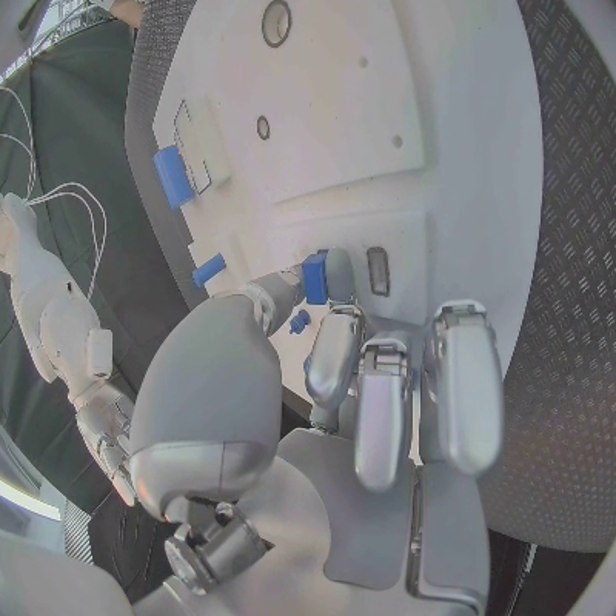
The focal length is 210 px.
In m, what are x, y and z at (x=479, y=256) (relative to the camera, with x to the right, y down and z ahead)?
(0.078, -0.019, 0.076)

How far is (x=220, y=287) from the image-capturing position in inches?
10.81

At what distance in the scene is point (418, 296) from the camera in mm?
101

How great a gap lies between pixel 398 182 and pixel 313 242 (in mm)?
62

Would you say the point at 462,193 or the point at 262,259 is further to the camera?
the point at 262,259

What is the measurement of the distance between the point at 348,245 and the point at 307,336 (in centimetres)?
11.8

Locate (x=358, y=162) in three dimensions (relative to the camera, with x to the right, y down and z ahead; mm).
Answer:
(24, -55, 88)

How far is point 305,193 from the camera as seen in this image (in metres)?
0.12

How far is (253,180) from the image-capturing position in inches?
5.84

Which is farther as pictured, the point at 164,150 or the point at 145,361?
the point at 145,361

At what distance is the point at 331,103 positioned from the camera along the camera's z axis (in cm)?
8.0

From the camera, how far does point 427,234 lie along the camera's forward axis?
87 mm

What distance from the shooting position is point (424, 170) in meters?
0.08

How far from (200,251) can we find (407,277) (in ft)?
0.89

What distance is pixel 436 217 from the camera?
0.270 feet

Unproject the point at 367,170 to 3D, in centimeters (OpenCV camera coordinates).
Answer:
(2.7, -5.1, 8.7)

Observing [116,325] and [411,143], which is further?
[116,325]

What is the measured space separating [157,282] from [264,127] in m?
1.16

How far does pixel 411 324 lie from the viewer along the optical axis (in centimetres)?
11.7

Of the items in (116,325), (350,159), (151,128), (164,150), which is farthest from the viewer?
(116,325)

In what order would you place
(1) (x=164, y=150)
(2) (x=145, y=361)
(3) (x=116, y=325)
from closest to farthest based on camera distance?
(1) (x=164, y=150) → (3) (x=116, y=325) → (2) (x=145, y=361)

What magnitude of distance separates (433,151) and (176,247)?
0.50 metres

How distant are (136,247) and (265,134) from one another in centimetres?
111.6
